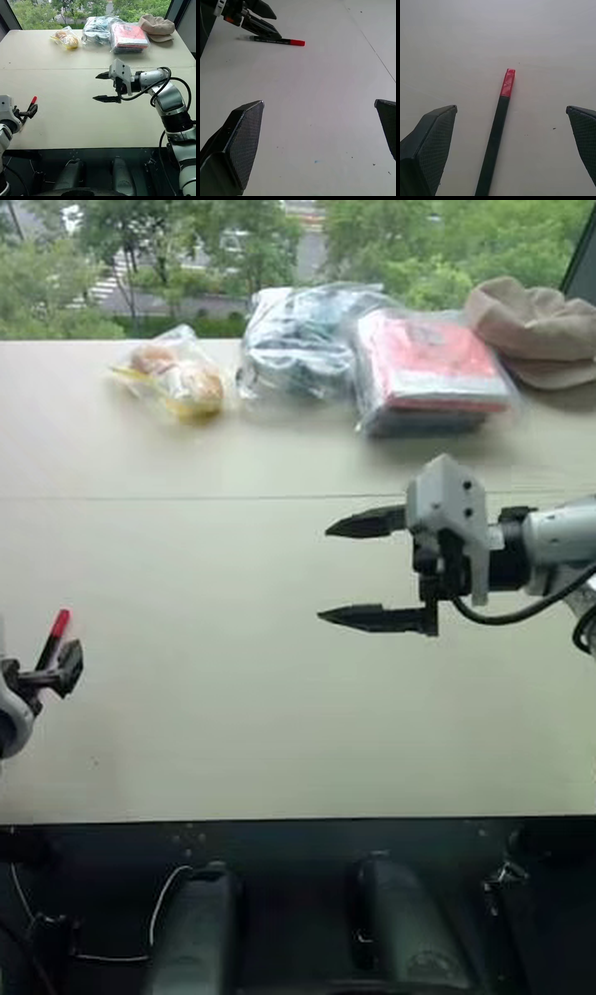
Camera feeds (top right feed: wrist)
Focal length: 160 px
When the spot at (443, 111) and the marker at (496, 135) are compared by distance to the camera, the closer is the spot at (443, 111).
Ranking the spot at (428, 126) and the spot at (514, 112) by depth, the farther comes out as the spot at (514, 112).
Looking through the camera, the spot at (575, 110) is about ninety-five millimetres away.
